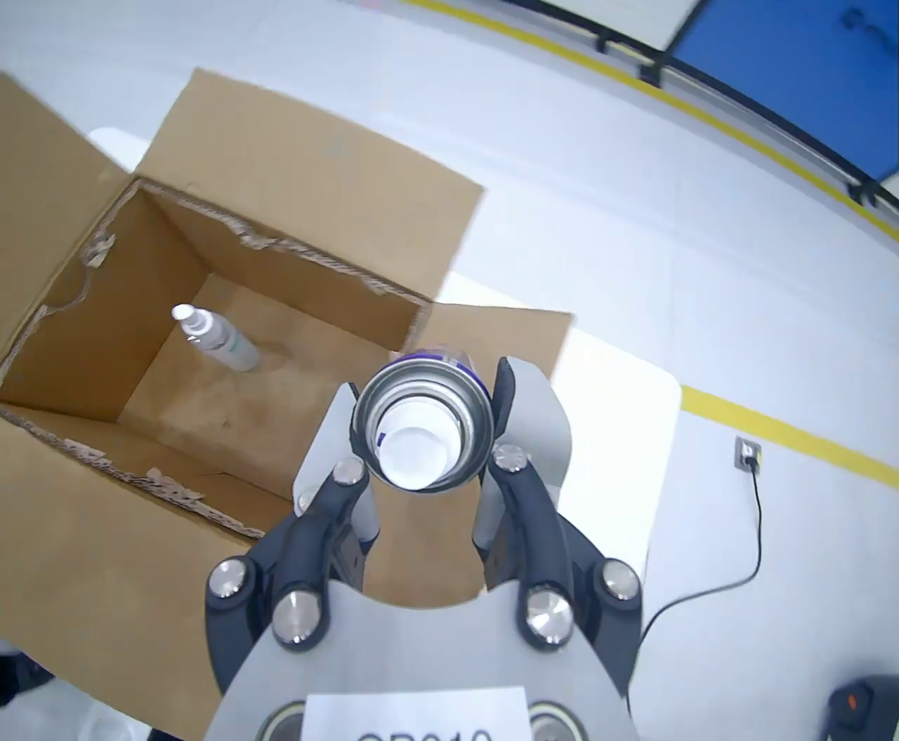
How wide is the white cap at pixel [419, 436] where the fingers would close on it, in mm? Digits only.
23
Which is the more distant of the box at pixel [148, 464] and the white cap at pixel [419, 436]?
box
What distance is the white bottle at pixel [207, 330] from the camera at, in mm? Digits only.
305
